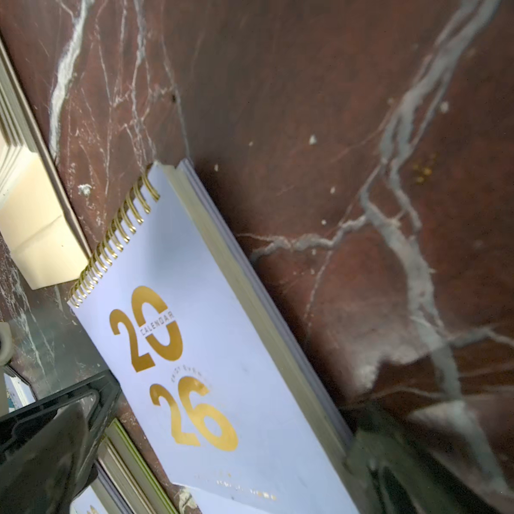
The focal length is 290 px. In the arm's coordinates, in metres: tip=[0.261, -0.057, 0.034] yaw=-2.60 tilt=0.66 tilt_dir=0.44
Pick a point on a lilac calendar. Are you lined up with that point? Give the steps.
Lilac calendar: pixel (207, 356)
Where the gripper would land, going straight down: (245, 390)
Offset right in the image: about -0.019 m
Offset up in the image: about 0.004 m
Image right, in the arm's axes = (cos(yaw), sin(yaw)) = (cos(-2.60), sin(-2.60)) = (-0.857, -0.516)
Image up, in the arm's axes = (-sin(yaw), cos(yaw)) = (0.516, -0.857)
Move = offset right * image right + offset up * image up = -0.019 * (-0.857, -0.516) + 0.004 * (0.516, -0.857) = (0.018, 0.006) m
Target = tip + move = (0.261, -0.057) + (0.018, 0.006) = (0.279, -0.051) m
Length of the move = sqrt(0.018^2 + 0.006^2) = 0.019 m
Lined up (within 0.02 m)? 0.019 < 0.02, so yes
